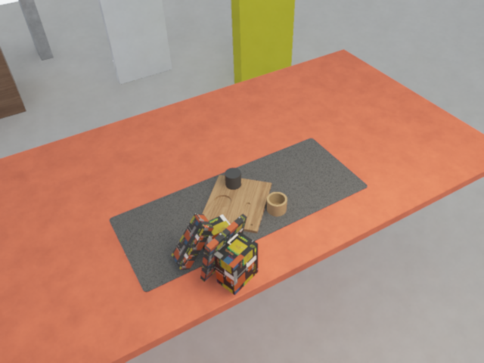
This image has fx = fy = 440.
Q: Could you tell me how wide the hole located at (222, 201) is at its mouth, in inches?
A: 1.7
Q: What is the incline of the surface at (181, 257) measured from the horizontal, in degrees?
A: 55
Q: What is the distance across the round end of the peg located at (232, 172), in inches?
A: 1.6
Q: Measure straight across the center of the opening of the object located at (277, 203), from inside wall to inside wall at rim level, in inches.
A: 1.5
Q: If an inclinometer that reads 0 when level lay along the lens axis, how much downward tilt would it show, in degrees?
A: 43
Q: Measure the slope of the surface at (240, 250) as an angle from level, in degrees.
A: 0
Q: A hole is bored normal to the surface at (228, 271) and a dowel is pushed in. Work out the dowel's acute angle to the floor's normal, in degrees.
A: 90
